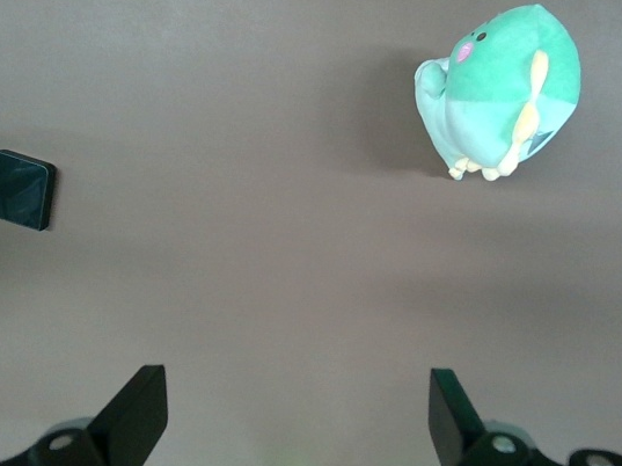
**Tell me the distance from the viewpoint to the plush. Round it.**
34 centimeters

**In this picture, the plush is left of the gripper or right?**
right

